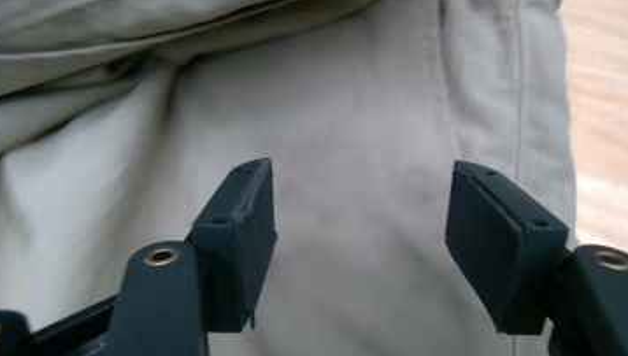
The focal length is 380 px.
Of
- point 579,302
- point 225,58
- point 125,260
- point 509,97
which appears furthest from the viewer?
point 225,58

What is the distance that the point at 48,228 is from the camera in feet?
0.380

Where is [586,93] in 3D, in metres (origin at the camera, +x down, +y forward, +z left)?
(-0.036, 0.157, -0.117)

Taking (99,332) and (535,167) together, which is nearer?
(99,332)

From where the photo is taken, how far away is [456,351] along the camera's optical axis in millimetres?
93

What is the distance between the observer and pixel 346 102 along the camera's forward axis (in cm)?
14.8

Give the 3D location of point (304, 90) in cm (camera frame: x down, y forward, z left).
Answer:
(-3.5, 15.3, 0.4)

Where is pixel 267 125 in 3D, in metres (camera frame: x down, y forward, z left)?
(-0.020, 0.144, 0.017)

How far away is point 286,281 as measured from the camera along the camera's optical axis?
10.6 cm

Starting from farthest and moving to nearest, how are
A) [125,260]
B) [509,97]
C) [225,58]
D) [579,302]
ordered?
[225,58] > [509,97] > [125,260] > [579,302]

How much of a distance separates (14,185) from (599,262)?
161mm

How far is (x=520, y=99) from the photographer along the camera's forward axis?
13.8cm

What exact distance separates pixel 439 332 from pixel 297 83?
106 millimetres

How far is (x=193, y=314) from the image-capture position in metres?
0.055

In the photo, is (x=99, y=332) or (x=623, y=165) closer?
(x=99, y=332)

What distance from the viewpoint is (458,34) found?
0.162m

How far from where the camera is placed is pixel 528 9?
0.541 feet

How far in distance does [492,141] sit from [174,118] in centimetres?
11.8

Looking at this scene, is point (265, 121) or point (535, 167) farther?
point (265, 121)

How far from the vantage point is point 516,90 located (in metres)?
0.141

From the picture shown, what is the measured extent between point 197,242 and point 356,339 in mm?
51

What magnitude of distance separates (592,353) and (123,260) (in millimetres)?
116
